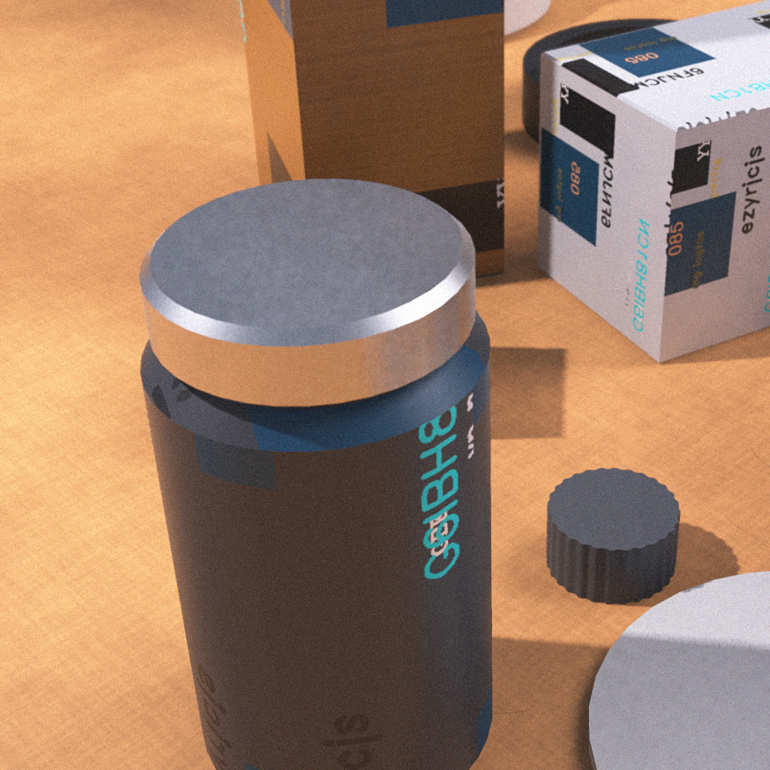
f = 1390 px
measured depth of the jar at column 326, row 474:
22.1 cm
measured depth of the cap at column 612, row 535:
31.9 cm
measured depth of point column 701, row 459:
36.9 cm
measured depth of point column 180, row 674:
31.2 cm
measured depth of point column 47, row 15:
69.6 cm
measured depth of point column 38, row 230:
49.8 cm
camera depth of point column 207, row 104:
58.9 cm
